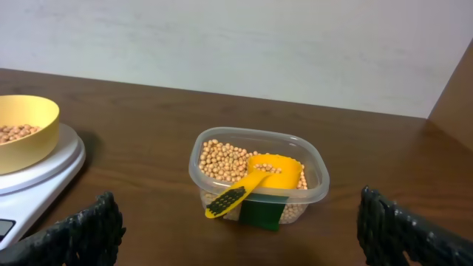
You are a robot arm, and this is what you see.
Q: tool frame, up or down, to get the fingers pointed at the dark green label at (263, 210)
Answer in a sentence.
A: You'd move down.
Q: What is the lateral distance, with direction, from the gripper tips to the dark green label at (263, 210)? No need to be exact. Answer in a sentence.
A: That's 3cm to the right.
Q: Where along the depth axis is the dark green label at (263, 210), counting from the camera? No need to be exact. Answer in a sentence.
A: It's about 26cm away.
